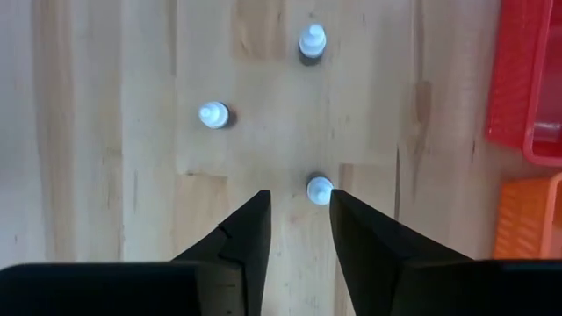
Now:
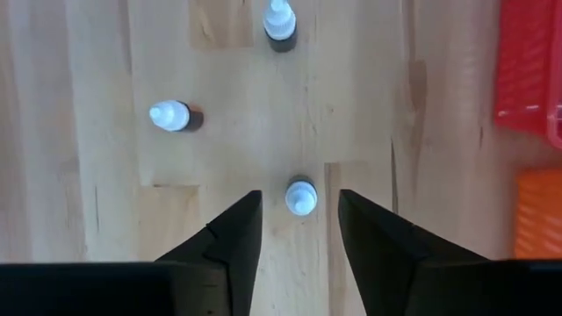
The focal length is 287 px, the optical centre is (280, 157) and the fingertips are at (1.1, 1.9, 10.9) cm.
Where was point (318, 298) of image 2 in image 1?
[326, 281]
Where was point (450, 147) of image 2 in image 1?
[446, 157]
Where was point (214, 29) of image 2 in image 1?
[252, 42]
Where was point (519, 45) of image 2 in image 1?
[508, 75]
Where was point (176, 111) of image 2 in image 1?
[220, 111]
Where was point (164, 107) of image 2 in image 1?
[212, 107]
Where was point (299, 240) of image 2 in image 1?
[312, 228]
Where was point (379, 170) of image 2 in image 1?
[386, 172]
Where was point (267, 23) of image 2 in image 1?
[302, 42]
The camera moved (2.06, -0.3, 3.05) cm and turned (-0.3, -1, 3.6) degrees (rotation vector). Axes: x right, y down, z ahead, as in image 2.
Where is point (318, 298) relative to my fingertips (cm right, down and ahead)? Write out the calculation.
In image 1: (326, 281)
Lens distortion: small
Corrected for the turn = (326, 281) rotated by (0.3, 1, -3.6) degrees = (339, 276)
Shift in y = 276 - 298 = -22 px
Pixels from centre = 276 - 157 = 119 px
Depth = (focal length × move down - pixels from centre × move ahead) / shift = (287 × (-0.3) - 119 × 3.05) / (-22) = (-86.1 - 362.95) / (-22) = -449.05 / (-22) = 20.4 cm
Right of the camera = (x - centre x) × depth / focal length = (318 - 280) × 20.4 / 287 = 2.7 cm
Down from the camera = (y - centre y) × depth / focal length = (298 - 157) × 20.4 / 287 = 10.0 cm
From the fingertips = (right, down, depth) - fingertips = (2.7, 10.0, 20.4) - (1.1, 1.9, 10.9) = (1.6, 8.1, 9.5) cm
Between the fingers? no
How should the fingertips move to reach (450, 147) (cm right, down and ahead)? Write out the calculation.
In image 1: (446, 157)
Lens distortion: small
Corrected for the turn = (446, 157) rotated by (0.3, 1, -3.6) degrees = (452, 145)
Shift in x = 452 - 450 = 2 px, too small to triangulate
Depth ≈ 18.3 cm
Right of the camera = (x - centre x) × depth / focal length = (450 - 280) × 18.3 / 287 = 10.8 cm
Down from the camera = (y - centre y) × depth / focal length = (147 - 157) × 18.3 / 287 = -0.6 cm
From the fingertips = (right, down, depth) - fingertips = (10.8, -0.6, 18.3) - (1.1, 1.9, 10.9) = (9.7, -2.5, 7.4) cm
Between the fingers? no
